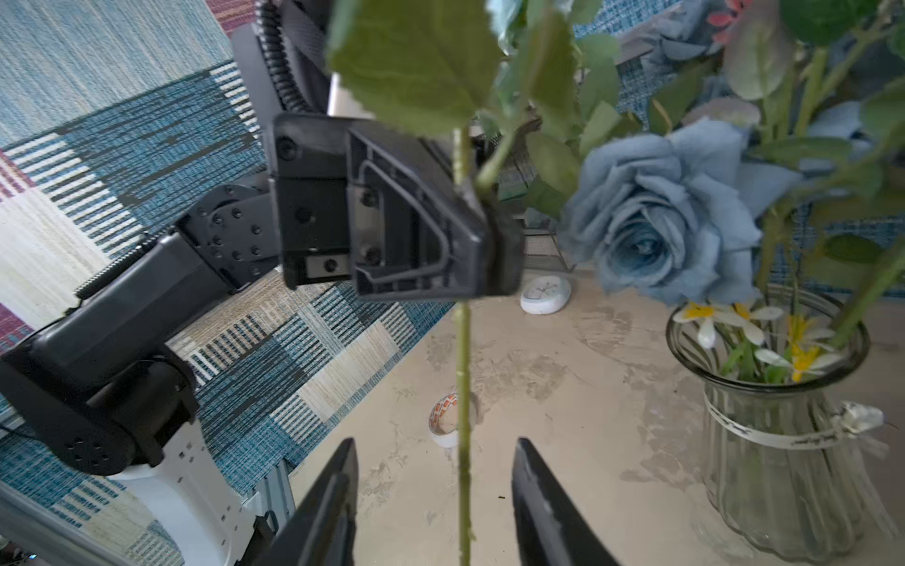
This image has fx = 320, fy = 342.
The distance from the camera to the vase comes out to 9.7 inches.
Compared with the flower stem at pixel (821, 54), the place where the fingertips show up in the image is lower.
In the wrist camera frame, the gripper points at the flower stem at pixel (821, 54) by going up.
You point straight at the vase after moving 10.3 inches to the right and 6.4 inches down.
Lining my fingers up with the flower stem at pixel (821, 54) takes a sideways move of 6.0 inches to the right.
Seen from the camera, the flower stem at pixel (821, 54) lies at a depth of 5.1 inches.
